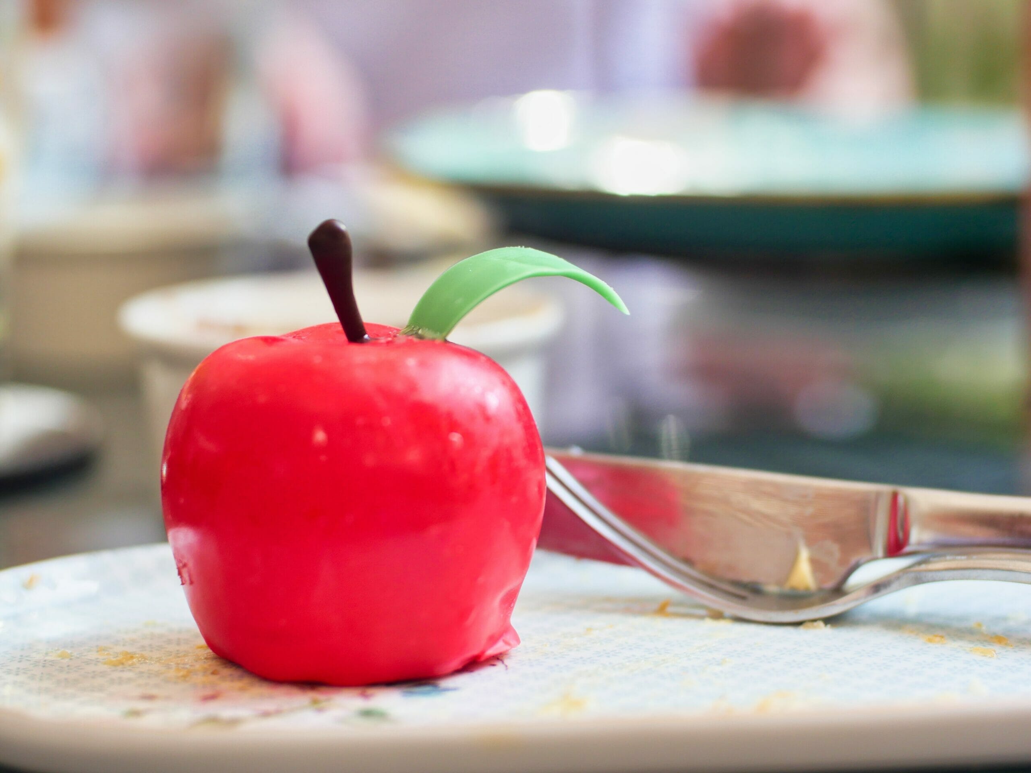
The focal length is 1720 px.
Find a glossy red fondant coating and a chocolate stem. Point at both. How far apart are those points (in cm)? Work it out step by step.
Glossy red fondant coating: pixel (350, 505), depth ≈ 23.3 cm
Chocolate stem: pixel (338, 275), depth ≈ 24.3 cm
Difference in the image plane ≈ 3.2 cm
Depth difference = 24.3 - 23.3 = 1.0 cm
Distance = √(difference in the image plane² + depth difference²) = √(3.2² + 1.0²) = 3.4 cm
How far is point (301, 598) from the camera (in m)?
0.236
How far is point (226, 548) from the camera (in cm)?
23.9
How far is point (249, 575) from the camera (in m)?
0.238
